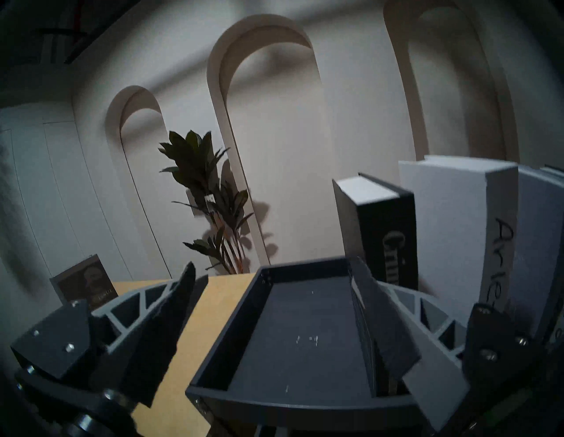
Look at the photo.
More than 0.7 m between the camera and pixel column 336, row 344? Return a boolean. false
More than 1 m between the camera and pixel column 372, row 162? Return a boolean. true
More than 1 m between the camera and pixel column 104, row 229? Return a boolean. true
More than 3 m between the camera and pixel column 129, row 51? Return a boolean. false
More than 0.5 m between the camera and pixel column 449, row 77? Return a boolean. true
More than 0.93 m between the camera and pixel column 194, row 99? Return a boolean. true
